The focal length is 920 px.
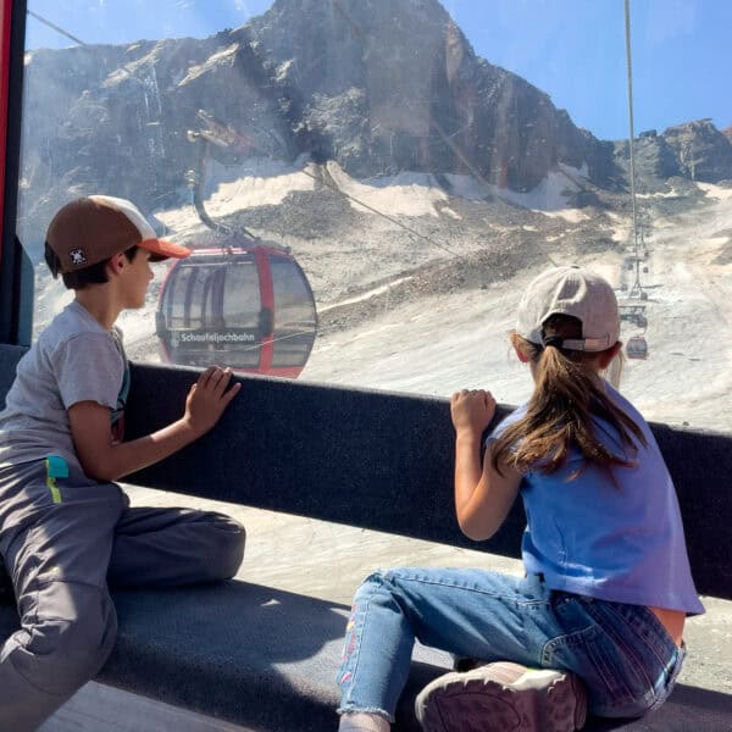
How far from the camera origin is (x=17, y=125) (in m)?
2.75

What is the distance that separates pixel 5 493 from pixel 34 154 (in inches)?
355

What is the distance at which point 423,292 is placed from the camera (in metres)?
13.3

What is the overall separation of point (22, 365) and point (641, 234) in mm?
5858

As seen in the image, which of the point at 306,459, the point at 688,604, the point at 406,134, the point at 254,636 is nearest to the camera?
the point at 688,604

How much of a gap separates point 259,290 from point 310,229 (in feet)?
5.46

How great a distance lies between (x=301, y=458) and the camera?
6.23ft

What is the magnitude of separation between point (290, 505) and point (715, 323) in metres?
5.77

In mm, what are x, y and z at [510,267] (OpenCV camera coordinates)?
(1653, -1123, 10531)

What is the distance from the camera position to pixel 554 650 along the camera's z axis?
1.21 m

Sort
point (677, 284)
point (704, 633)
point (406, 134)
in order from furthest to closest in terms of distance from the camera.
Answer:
point (406, 134) → point (677, 284) → point (704, 633)

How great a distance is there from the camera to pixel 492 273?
11375mm

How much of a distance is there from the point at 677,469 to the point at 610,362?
25 centimetres

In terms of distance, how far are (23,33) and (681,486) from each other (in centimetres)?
228

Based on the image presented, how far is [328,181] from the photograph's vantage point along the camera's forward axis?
1206cm

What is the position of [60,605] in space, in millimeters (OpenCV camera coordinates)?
(-488, 382, 1470)

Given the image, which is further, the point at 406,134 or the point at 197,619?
the point at 406,134

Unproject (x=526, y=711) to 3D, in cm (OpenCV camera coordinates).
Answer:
(20, 42, 113)

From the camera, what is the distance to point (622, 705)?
46.4 inches

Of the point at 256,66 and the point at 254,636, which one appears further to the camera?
the point at 256,66

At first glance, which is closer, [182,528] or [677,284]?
[182,528]

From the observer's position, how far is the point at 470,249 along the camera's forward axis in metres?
11.4

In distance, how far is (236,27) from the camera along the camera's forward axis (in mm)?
11414
